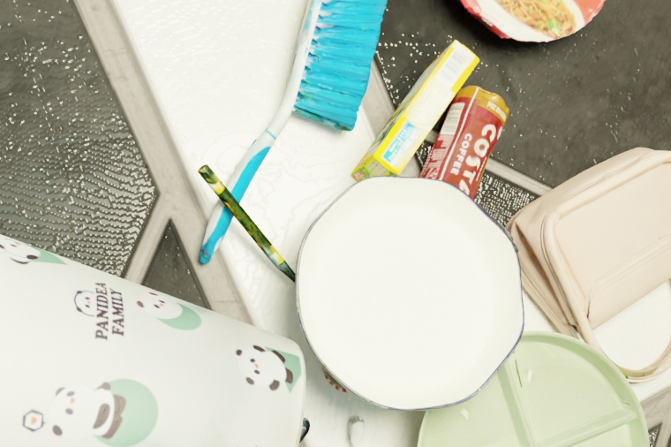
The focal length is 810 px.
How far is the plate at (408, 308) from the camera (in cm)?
70.0
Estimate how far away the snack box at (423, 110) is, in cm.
76.1
